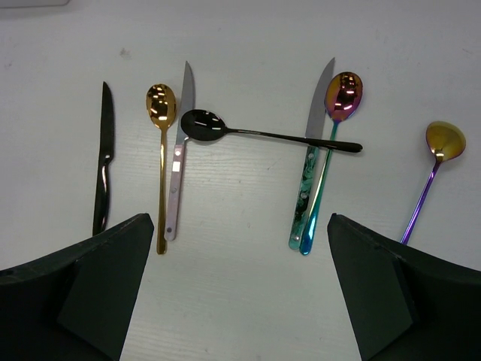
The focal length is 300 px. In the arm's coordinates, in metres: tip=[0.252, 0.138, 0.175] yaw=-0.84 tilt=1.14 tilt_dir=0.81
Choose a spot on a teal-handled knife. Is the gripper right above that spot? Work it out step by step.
Teal-handled knife: at (316, 118)
Where the gripper would land: (267, 243)
Error right in the picture ≈ 0.060 m
Error up in the picture ≈ 0.141 m
Picture right, in the arm's axes = (cos(yaw), sin(yaw)) = (cos(-0.84), sin(-0.84)) = (0.667, -0.745)
Picture up, in the arm's axes = (-sin(yaw), cos(yaw)) = (0.745, 0.667)
Move = error right * picture right + error up * picture up = 0.060 * (0.667, -0.745) + 0.141 * (0.745, 0.667) = (0.145, 0.049) m
Target = tip + move = (0.252, 0.138) + (0.145, 0.049) = (0.397, 0.187) m
Distance to move = sqrt(0.145^2 + 0.049^2) = 0.153 m
Lined up (within 0.02 m)? 0.153 >= 0.02, so no
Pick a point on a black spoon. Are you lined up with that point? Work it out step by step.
Black spoon: at (203, 125)
Where the gripper would land: (267, 243)
Error right in the picture ≈ -0.071 m
Error up in the picture ≈ 0.135 m
Picture right, in the arm's axes = (cos(yaw), sin(yaw)) = (cos(-0.84), sin(-0.84)) = (0.667, -0.745)
Picture up, in the arm's axes = (-sin(yaw), cos(yaw)) = (0.745, 0.667)
Move = error right * picture right + error up * picture up = -0.071 * (0.667, -0.745) + 0.135 * (0.745, 0.667) = (0.053, 0.143) m
Target = tip + move = (0.252, 0.138) + (0.053, 0.143) = (0.305, 0.281) m
Distance to move = sqrt(0.053^2 + 0.143^2) = 0.153 m
Lined up (within 0.02 m)? 0.153 >= 0.02, so no
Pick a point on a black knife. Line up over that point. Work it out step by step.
Black knife: at (106, 153)
Where the gripper would land: (267, 243)
Error right in the picture ≈ -0.202 m
Error up in the picture ≈ 0.113 m
Picture right, in the arm's axes = (cos(yaw), sin(yaw)) = (cos(-0.84), sin(-0.84)) = (0.667, -0.745)
Picture up, in the arm's axes = (-sin(yaw), cos(yaw)) = (0.745, 0.667)
Move = error right * picture right + error up * picture up = -0.202 * (0.667, -0.745) + 0.113 * (0.745, 0.667) = (-0.051, 0.226) m
Target = tip + move = (0.252, 0.138) + (-0.051, 0.226) = (0.201, 0.364) m
Distance to move = sqrt((-0.051)^2 + 0.226^2) = 0.232 m
Lined up to begin with (within 0.02 m)? 0.232 >= 0.02, so no
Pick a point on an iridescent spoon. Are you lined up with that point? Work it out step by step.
Iridescent spoon: at (445, 139)
Where the gripper would land: (267, 243)
Error right in the picture ≈ 0.184 m
Error up in the picture ≈ 0.101 m
Picture right, in the arm's axes = (cos(yaw), sin(yaw)) = (cos(-0.84), sin(-0.84)) = (0.667, -0.745)
Picture up, in the arm's axes = (-sin(yaw), cos(yaw)) = (0.745, 0.667)
Move = error right * picture right + error up * picture up = 0.184 * (0.667, -0.745) + 0.101 * (0.745, 0.667) = (0.198, -0.070) m
Target = tip + move = (0.252, 0.138) + (0.198, -0.070) = (0.450, 0.068) m
Distance to move = sqrt(0.198^2 + (-0.070)^2) = 0.210 m
Lined up (within 0.02 m)? 0.210 >= 0.02, so no
